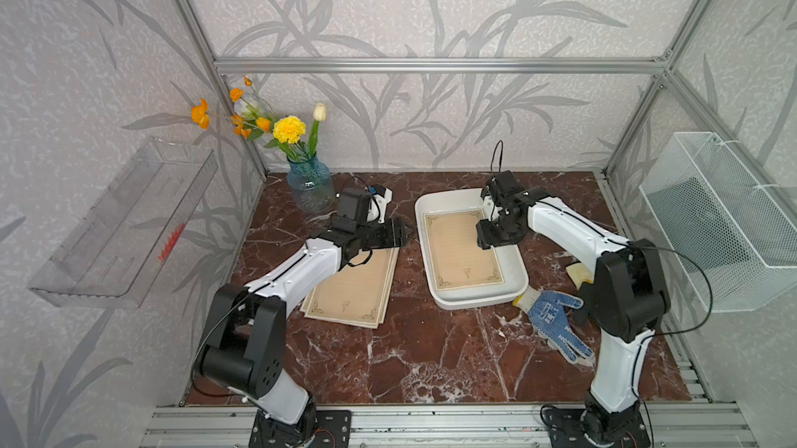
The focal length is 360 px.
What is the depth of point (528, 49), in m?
0.953
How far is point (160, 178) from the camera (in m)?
0.793
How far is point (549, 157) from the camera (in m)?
1.250
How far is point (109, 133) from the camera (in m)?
0.668
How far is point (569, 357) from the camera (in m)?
0.845
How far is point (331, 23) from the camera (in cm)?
90.2
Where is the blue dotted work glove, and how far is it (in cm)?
(547, 309), 91.7 cm
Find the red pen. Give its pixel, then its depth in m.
(173, 236), 0.679 m
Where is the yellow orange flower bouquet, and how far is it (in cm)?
(250, 114), 101.7 cm
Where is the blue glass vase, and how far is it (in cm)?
(309, 182), 103.8 cm
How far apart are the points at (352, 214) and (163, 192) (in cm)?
40.3
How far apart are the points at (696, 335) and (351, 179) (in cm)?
104.5
